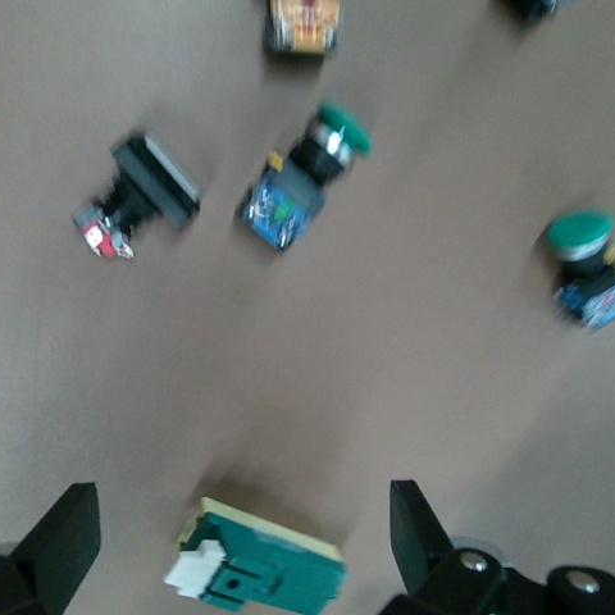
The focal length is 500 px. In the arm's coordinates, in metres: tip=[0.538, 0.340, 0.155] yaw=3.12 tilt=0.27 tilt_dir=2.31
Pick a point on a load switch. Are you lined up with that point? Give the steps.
Load switch: pixel (263, 569)
Where the gripper would land: (209, 330)
Offset right in the picture ~ 0.023 m
Offset up in the picture ~ -0.151 m
Picture right, in the arm's axes = (cos(yaw), sin(yaw)) = (cos(3.12), sin(3.12)) = (-1.000, 0.022)
Picture up, in the arm's axes = (-sin(yaw), cos(yaw)) = (-0.022, -1.000)
Move = offset right * picture right + offset up * picture up = 0.023 * (-1.000, 0.022) + (-0.151) * (-0.022, -1.000) = (-0.020, 0.152) m
Goal = tip + move = (0.538, 0.340) + (-0.020, 0.152) = (0.518, 0.492) m
Distance to move = sqrt((-0.020)**2 + 0.152**2) = 0.153 m
Lined up (within 0.02 m)? 0.153 >= 0.02, so no
